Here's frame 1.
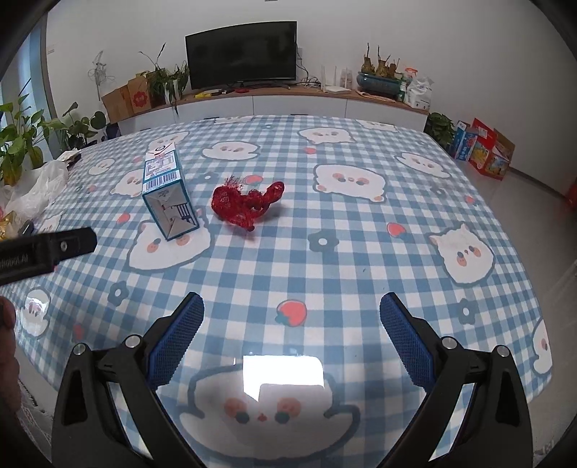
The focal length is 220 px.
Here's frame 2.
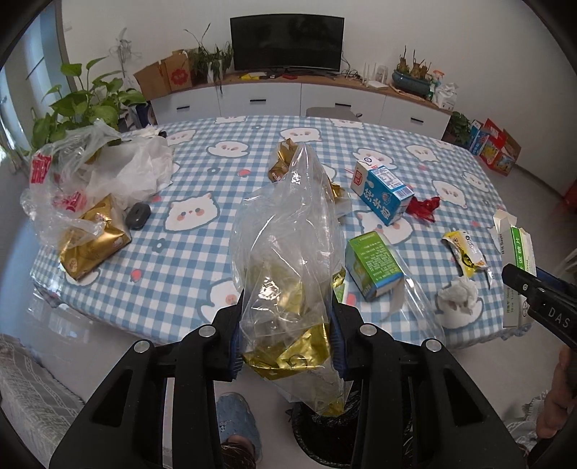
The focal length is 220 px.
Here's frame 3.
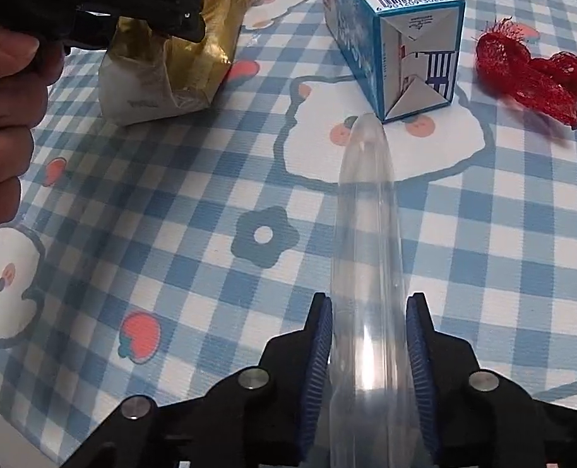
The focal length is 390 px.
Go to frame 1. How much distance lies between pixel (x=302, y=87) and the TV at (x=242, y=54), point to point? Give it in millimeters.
465
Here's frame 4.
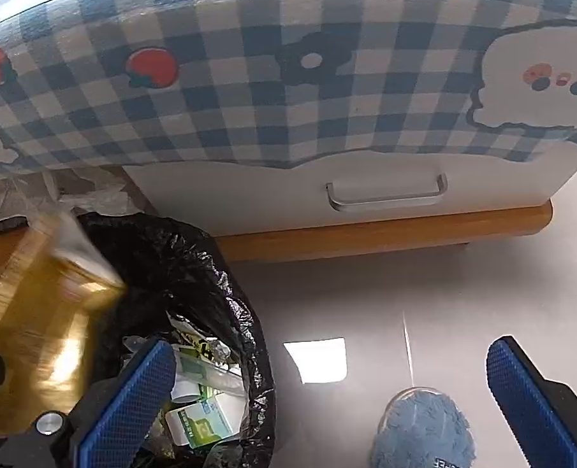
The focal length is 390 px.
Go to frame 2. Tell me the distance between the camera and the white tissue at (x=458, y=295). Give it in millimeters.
253
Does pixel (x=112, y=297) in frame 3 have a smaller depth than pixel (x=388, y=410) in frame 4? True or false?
true
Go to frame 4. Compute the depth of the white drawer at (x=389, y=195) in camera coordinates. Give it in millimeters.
317
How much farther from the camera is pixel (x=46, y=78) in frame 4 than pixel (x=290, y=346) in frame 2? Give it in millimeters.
53
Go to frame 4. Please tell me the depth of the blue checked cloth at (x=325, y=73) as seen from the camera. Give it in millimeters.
155
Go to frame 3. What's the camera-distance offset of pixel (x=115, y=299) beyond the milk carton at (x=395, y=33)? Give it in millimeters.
35
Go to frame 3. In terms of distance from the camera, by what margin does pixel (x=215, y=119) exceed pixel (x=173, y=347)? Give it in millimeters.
56
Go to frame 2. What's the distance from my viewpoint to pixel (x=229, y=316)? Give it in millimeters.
88
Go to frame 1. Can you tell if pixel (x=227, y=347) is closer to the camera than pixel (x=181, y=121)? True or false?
true
